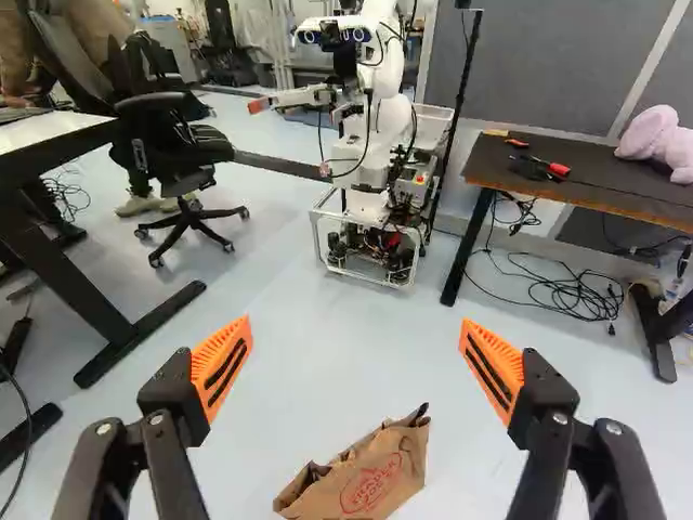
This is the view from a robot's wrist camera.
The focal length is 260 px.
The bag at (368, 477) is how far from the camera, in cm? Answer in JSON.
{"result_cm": 60.5}
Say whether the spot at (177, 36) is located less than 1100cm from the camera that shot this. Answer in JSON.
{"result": true}
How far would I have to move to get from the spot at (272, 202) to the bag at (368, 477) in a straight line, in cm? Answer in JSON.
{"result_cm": 179.8}
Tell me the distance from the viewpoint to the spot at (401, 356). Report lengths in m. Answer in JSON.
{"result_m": 1.065}
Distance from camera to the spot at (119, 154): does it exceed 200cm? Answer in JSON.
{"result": false}
